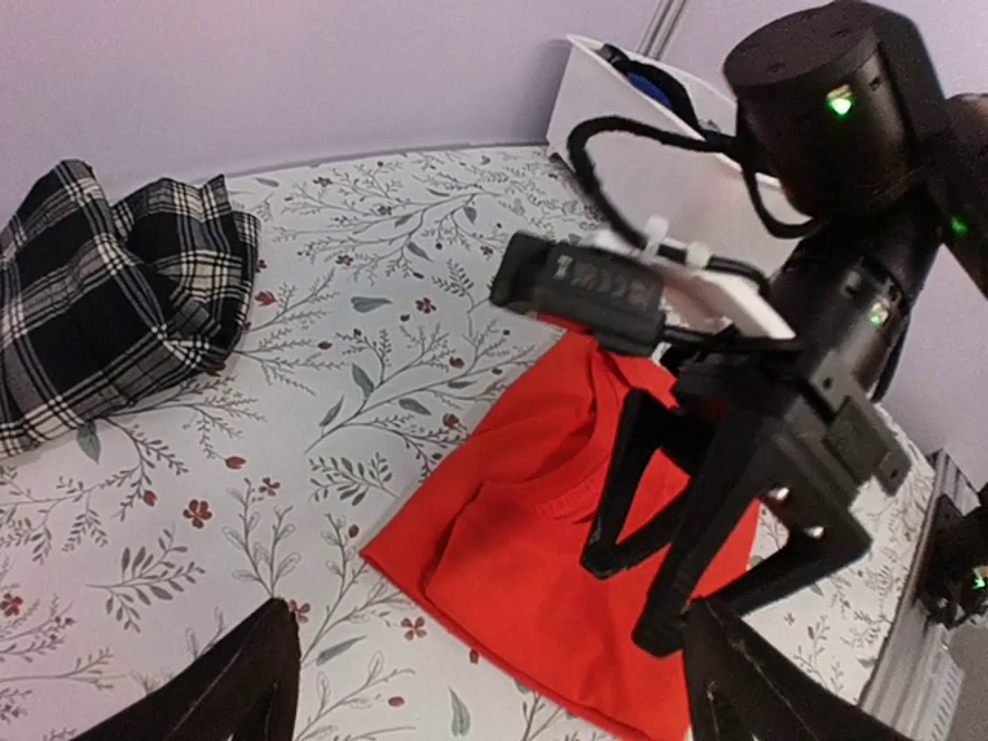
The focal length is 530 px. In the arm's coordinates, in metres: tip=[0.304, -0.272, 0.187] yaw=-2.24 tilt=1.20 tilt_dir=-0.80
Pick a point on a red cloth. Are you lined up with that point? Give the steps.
Red cloth: at (485, 544)
Where the gripper would land if it went straight down: (374, 701)
Error right in the image ≈ 0.049 m
Error up in the image ≈ 0.088 m
Image right, in the arm's axes = (cos(yaw), sin(yaw)) = (cos(-2.24), sin(-2.24)) = (-0.620, -0.784)
Image up, in the arm's axes = (-sin(yaw), cos(yaw)) = (0.784, -0.620)
Move = error right × image right + error up × image up = 0.049 × (-0.620, -0.784) + 0.088 × (0.784, -0.620) = (0.039, -0.093) m
New position = tip + move = (0.304, -0.272) + (0.039, -0.093) = (0.343, -0.365) m
Length of the move = √(0.039² + (-0.093)²) = 0.101 m
Lined up (within 0.02 m)? 0.101 ≥ 0.02, so no
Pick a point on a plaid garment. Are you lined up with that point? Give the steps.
Plaid garment: at (125, 297)
Where the gripper would land if it went straight down: (374, 701)
Error right in the image ≈ -0.183 m
Error up in the image ≈ 0.174 m
Image right, in the arm's axes = (cos(yaw), sin(yaw)) = (cos(-2.24), sin(-2.24)) = (-0.620, -0.784)
Image up, in the arm's axes = (-sin(yaw), cos(yaw)) = (0.784, -0.620)
Move = error right × image right + error up × image up = -0.183 × (-0.620, -0.784) + 0.174 × (0.784, -0.620) = (0.250, 0.036) m
New position = tip + move = (0.304, -0.272) + (0.250, 0.036) = (0.554, -0.236) m
Length of the move = √(0.250² + 0.036²) = 0.253 m
Lined up (within 0.02 m)? 0.253 ≥ 0.02, so no
